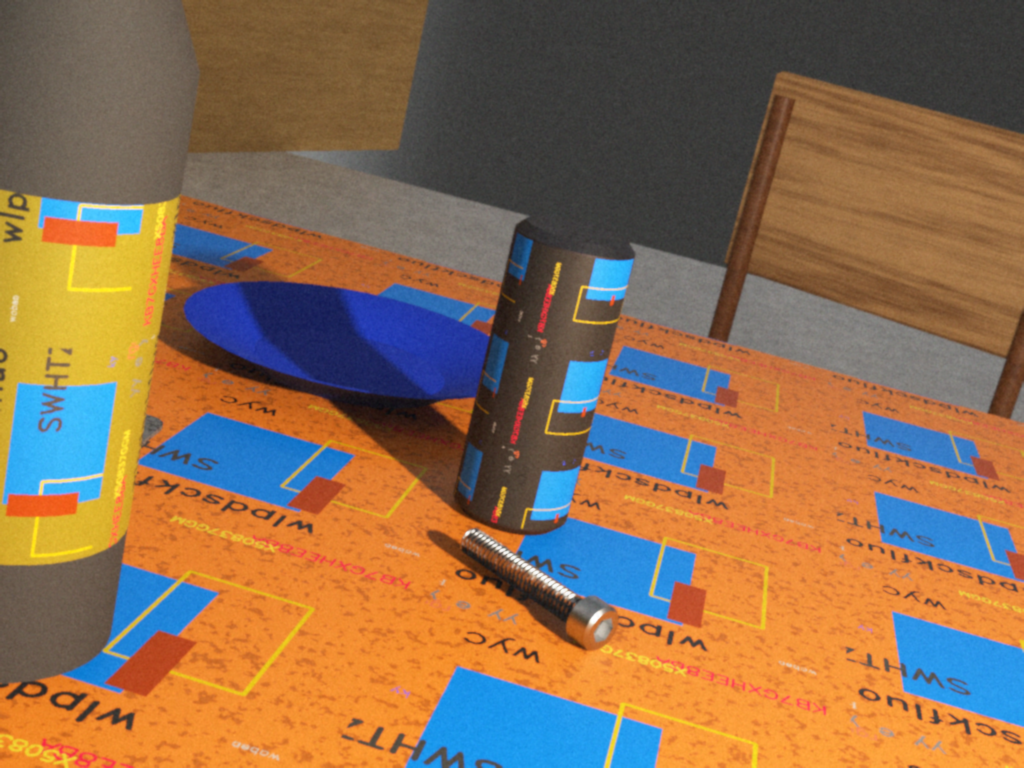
Pixel (193, 172) or the can at (542, 373): which one is farther away from the camera?
Pixel (193, 172).
For my depth test, please say which of the bolt at (547, 593) and pixel (930, 476) is the farther object.
Pixel (930, 476).
Can you tell me which is farther away, the plate at (343, 342) or pixel (83, 152)?
The plate at (343, 342).
